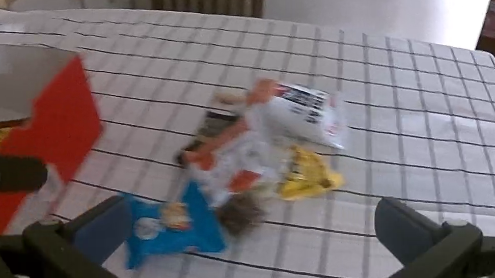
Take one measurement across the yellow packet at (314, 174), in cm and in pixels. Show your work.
Actual size ≈ 4.3 cm
Edge pixels: (306, 198), (322, 156)
Apparent size = √((322 − 306)² + (198 − 156)²) = 45 px
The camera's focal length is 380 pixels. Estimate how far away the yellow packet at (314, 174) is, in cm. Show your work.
Depth = focal length × actual size ÷ apparent size = 380 × 4.3 ÷ 45 = 36.3 cm
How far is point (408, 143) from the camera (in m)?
0.397
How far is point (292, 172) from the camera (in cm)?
34.3
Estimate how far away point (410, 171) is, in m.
0.368
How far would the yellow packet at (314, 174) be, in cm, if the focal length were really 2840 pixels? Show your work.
Depth = focal length × actual size ÷ apparent size = 2840 × 4.3 ÷ 45 = 271.4 cm
